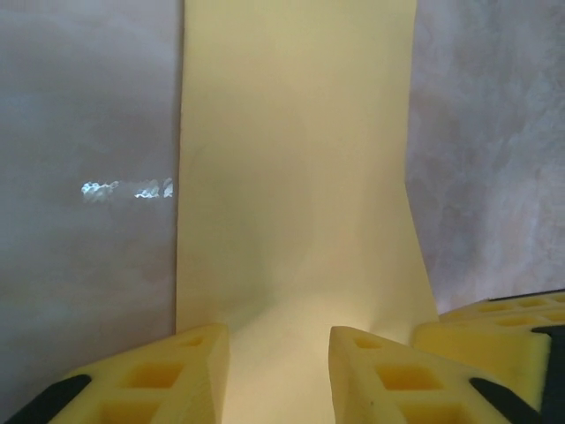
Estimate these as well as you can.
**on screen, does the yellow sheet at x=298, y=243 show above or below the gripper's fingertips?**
above

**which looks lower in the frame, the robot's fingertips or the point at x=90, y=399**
the point at x=90, y=399

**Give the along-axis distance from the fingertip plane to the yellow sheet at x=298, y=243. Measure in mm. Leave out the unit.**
28

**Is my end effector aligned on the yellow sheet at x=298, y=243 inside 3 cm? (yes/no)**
yes

